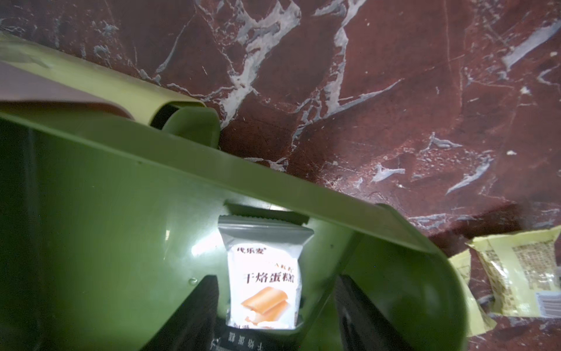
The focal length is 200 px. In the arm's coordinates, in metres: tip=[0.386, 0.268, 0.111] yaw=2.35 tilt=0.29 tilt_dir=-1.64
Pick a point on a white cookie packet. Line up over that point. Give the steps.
White cookie packet: pixel (263, 244)
Going straight down, the gripper lands at: (285, 252)
Offset right in the picture ≈ -0.013 m
Offset up in the picture ≈ 0.004 m
Picture right, in the arm's axes = (cos(yaw), sin(yaw)) = (cos(2.35), sin(2.35)) = (-0.703, 0.711)
Picture up, in the arm's axes = (-sin(yaw), cos(yaw)) = (-0.711, -0.703)
Move = offset right × picture right + offset up × picture up = -0.013 × (-0.703, 0.711) + 0.004 × (-0.711, -0.703) = (0.006, -0.012) m
Target = tip + move = (0.386, 0.268) + (0.006, -0.012) = (0.392, 0.256) m
Distance to move = √(0.006² + (-0.012)²) = 0.013 m
Lined up before the move (within 0.02 m)? 0.013 < 0.02, so yes
